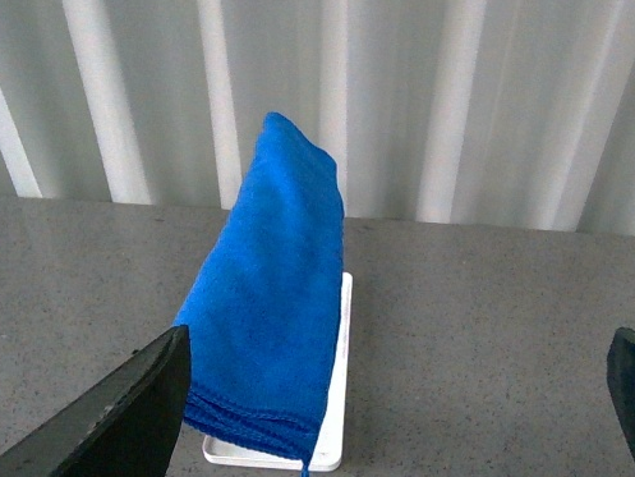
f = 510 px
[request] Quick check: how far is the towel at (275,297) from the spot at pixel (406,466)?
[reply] 7.3 inches
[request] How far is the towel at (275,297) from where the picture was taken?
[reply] 12.2 inches
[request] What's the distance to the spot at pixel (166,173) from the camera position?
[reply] 28.8 inches
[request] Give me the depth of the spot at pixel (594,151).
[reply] 25.0 inches
